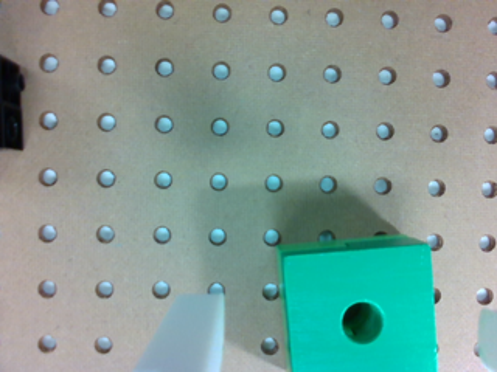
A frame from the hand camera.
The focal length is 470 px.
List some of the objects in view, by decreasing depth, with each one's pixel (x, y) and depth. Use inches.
green block with hole: [357, 304]; 8.7 in
black plastic part: [11, 79]; 8.1 in

